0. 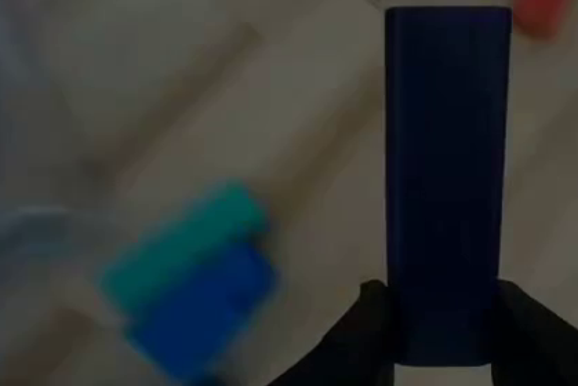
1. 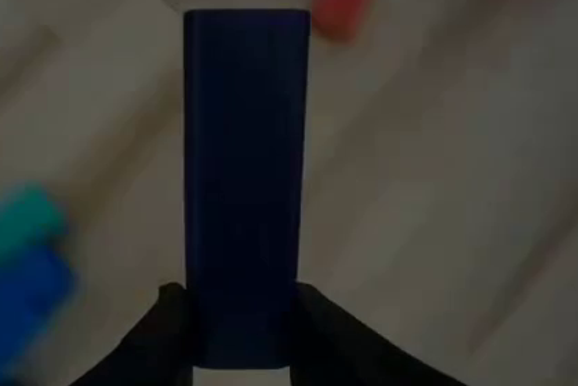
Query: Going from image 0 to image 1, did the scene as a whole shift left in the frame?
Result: yes
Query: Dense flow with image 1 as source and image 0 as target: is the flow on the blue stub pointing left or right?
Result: right
